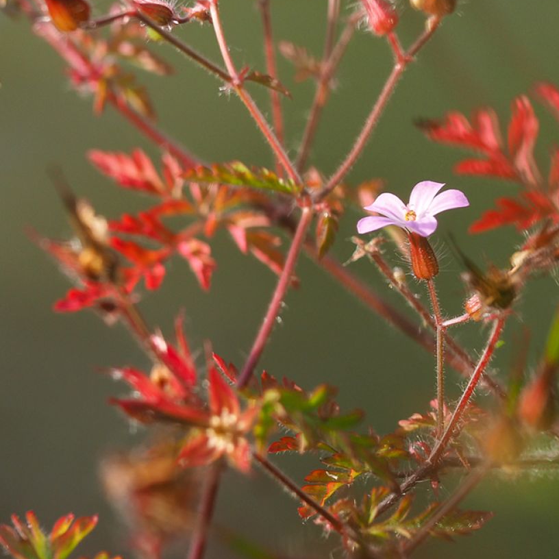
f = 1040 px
### how far away is the red seed pod located at (375, 8) from the red stem located at (275, 299)
Measure in millimeters. Just the number.
39

### how far away is the hairy stem located at (376, 112) from the green leaf located at (241, 177)
Measure in millimeters. Just the number.
21

### how far away is the spot at (372, 4) from the spot at (204, 426)
Measure in millimeters. Just the number.
58

### how far away is the spot at (101, 264) from the spot at (104, 58)
Measure in millimeters. Just the number.
57

